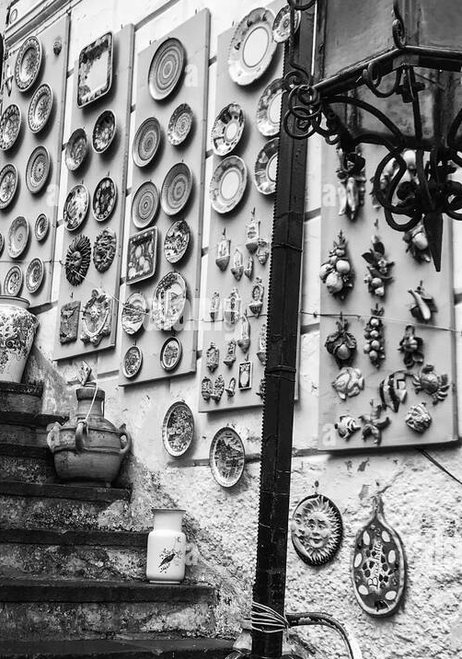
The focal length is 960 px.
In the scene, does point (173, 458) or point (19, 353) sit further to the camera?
point (19, 353)

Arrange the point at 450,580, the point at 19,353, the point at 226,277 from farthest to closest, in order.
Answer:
1. the point at 19,353
2. the point at 226,277
3. the point at 450,580

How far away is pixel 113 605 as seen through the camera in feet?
11.6

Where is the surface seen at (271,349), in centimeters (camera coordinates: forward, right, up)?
(184, 8, -4)

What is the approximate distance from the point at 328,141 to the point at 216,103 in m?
2.55

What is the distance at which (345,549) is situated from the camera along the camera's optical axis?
11.3 feet

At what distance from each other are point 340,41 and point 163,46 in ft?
10.8

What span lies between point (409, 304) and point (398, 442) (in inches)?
18.7

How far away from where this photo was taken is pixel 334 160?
12.4 feet

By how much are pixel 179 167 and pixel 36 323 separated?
147cm

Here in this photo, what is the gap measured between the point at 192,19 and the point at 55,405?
2149 millimetres

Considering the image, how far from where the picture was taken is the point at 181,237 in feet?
14.8

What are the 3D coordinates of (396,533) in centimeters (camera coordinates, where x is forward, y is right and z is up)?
(323, 56, -69)

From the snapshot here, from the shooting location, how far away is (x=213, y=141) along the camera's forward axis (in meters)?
4.49

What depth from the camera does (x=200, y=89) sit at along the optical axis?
15.2 ft

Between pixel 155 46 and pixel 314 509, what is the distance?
2.70 metres

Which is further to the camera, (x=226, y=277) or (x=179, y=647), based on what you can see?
(x=226, y=277)

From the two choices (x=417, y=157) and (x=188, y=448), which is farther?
(x=188, y=448)

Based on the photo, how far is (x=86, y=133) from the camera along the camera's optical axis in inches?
217

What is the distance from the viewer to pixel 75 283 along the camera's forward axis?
209 inches

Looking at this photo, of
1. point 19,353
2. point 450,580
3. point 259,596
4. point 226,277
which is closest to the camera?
point 259,596

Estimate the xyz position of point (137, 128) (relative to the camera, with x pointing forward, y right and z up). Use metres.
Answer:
(5.05, -0.49, 1.06)

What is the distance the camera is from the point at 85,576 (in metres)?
3.83
